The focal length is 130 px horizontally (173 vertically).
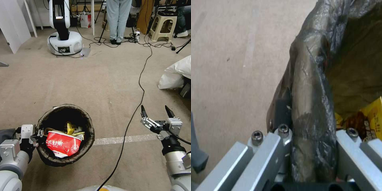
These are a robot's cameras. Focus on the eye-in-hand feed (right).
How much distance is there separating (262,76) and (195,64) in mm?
384

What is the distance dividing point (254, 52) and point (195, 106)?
0.362m

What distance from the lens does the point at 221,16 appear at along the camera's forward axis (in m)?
0.894

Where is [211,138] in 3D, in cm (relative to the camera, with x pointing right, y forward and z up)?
(-29.5, 49.2, -12.8)

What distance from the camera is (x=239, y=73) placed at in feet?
2.134

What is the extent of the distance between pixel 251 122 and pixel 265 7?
0.713 metres

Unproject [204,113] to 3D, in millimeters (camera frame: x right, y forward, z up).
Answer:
(-353, 539, -59)

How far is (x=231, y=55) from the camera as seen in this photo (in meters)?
0.709

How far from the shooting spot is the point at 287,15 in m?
0.910

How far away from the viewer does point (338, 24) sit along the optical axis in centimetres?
13.9

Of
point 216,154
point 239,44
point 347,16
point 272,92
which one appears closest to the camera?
point 347,16

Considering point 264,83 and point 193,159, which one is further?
point 264,83

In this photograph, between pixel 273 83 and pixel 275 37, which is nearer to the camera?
pixel 273 83

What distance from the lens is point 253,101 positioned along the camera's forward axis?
0.578m

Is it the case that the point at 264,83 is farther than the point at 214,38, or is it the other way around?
the point at 214,38

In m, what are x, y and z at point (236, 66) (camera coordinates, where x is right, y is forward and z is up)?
(-0.266, 0.674, 0.117)

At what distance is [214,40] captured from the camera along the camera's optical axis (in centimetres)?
76.5

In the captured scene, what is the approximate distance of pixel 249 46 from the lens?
747mm

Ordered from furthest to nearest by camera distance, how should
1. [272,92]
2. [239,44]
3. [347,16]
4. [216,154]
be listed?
[239,44] → [272,92] → [216,154] → [347,16]

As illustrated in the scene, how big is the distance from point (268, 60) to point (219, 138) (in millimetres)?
375

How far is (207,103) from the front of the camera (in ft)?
1.845

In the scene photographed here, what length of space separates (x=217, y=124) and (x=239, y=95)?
134mm

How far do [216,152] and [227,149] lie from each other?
4.1 cm
